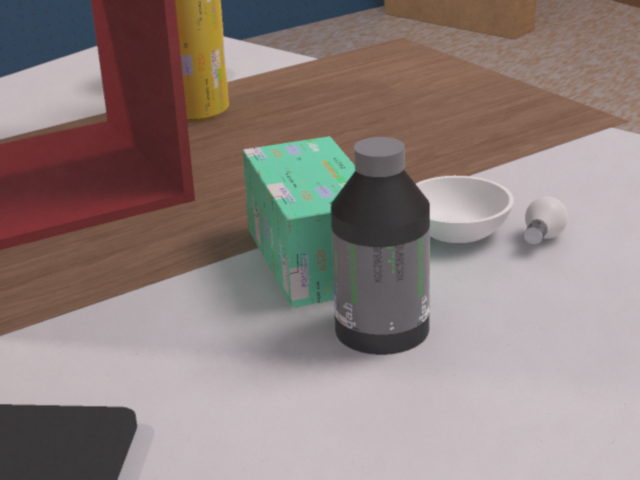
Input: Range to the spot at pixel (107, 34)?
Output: Roughly 0.968 m.
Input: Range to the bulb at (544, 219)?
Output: Roughly 0.795 m.
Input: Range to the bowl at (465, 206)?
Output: Roughly 0.851 m.
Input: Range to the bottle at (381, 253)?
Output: Roughly 0.656 m.
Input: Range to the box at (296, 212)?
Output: Roughly 0.719 m.
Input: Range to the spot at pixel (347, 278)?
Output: Roughly 0.674 m.
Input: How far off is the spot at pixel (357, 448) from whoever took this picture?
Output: Roughly 0.609 m.
